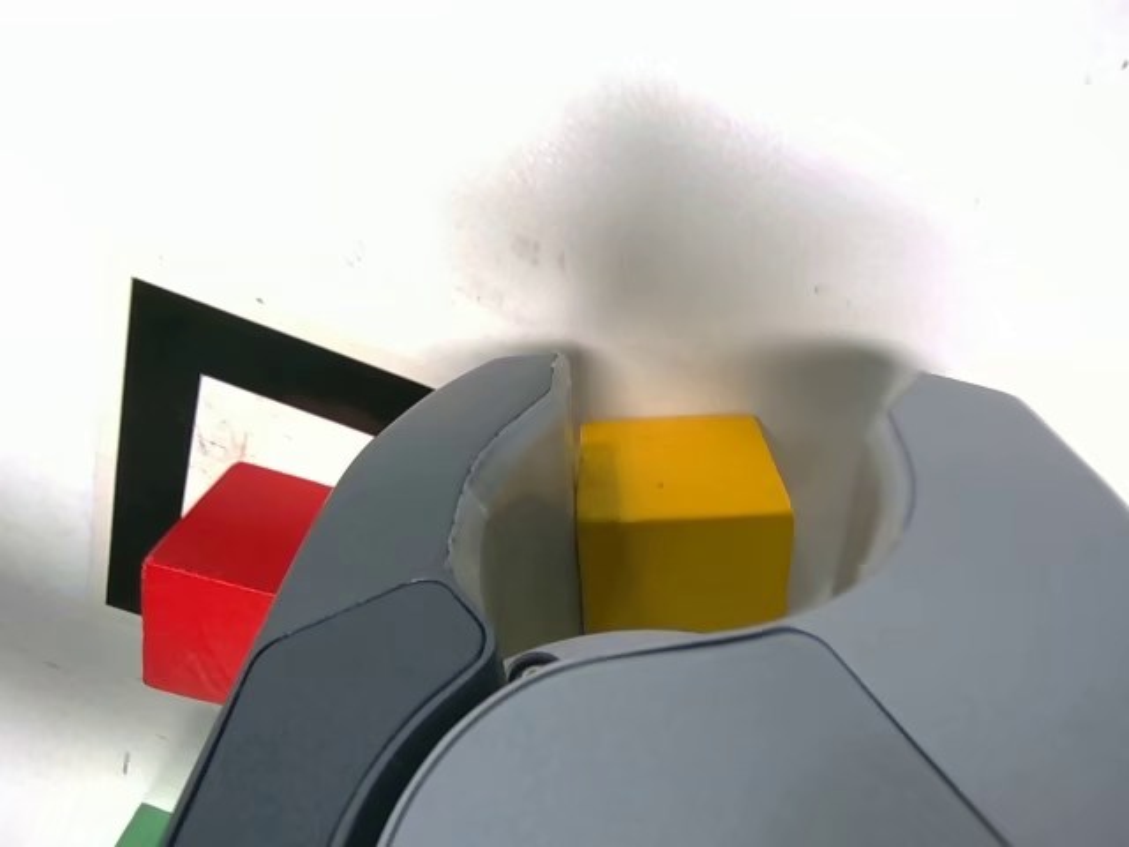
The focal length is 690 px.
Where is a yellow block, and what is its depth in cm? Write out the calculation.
Location: (683, 510)
Opposite edges: (577, 524), (792, 524)
Size in pixels = 792 - 577 = 215 px
True size: about 3.9 cm
Depth = focal length * true size / size in pixels = 690 * 3.9 / 215 = 12.5 cm
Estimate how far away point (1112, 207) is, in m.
0.133
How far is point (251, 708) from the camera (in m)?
0.065
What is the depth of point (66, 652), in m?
0.211
